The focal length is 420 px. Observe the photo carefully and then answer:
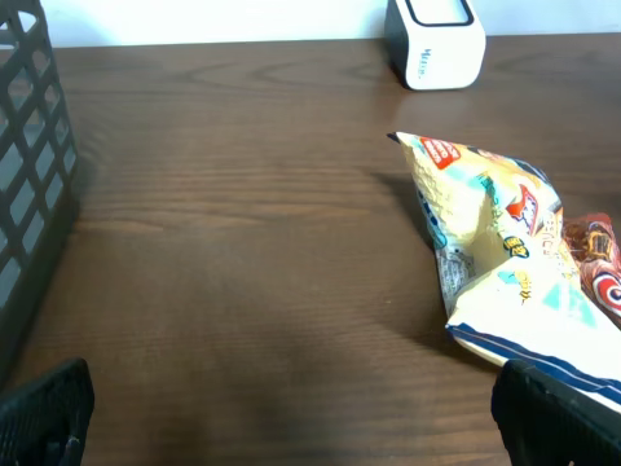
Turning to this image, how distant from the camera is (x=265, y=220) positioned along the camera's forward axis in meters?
0.319

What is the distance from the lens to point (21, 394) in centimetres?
7.3

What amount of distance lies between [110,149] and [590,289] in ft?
1.262

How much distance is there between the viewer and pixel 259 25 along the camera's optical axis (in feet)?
1.797

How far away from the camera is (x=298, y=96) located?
1.497ft

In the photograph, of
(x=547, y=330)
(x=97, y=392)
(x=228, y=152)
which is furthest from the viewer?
(x=228, y=152)

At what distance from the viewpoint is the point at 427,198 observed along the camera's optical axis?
0.917ft

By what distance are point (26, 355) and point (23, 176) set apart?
0.102 metres

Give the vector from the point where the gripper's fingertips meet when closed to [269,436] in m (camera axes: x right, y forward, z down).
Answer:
(-0.015, 0.116, 0.069)

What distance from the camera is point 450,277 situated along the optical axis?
0.903 feet

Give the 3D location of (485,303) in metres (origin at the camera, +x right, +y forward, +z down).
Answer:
(0.076, 0.186, 0.031)

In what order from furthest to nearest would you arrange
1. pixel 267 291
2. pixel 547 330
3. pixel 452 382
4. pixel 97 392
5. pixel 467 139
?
pixel 467 139
pixel 267 291
pixel 452 382
pixel 97 392
pixel 547 330

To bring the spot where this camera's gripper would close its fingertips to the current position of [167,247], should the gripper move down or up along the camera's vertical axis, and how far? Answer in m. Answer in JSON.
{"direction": "up", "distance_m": 0.023}

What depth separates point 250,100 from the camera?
0.444m

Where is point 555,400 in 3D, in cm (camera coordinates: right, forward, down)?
(4.4, 7.7, 3.0)

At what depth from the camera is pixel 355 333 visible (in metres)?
0.257

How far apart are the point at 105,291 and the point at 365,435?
0.591ft

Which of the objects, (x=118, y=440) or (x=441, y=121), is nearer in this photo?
(x=118, y=440)

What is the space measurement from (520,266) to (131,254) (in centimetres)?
23.9

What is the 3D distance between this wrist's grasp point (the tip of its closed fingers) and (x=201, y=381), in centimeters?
15.2

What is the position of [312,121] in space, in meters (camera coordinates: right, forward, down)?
(0.001, 0.423, -0.113)

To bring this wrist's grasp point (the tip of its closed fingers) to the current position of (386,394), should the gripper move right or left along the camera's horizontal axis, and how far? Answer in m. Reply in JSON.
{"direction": "right", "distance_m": 0.047}

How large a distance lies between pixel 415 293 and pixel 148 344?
0.171m

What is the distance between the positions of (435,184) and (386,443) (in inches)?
6.09

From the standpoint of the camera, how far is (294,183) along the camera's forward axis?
1.156 feet

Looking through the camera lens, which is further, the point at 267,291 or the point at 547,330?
the point at 267,291
